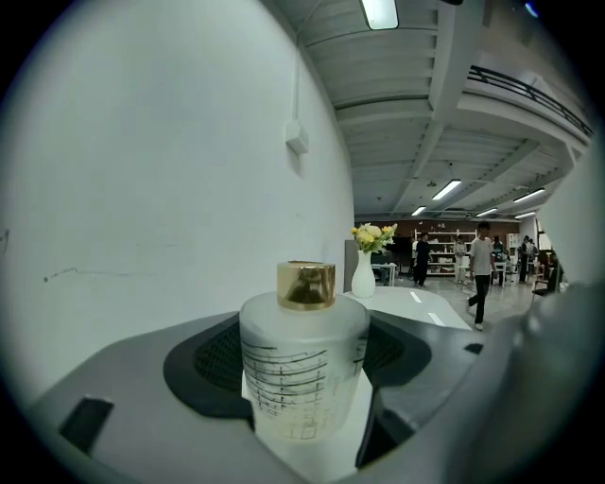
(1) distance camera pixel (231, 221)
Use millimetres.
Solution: Around 240 mm.
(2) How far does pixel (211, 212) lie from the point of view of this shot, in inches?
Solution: 8.0 in.
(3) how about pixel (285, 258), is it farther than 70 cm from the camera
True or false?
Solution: false
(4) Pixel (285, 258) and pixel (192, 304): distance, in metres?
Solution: The distance is about 0.262 m.
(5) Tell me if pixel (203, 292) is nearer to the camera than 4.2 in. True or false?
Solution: false
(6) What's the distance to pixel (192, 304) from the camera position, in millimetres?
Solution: 170 mm from the camera.
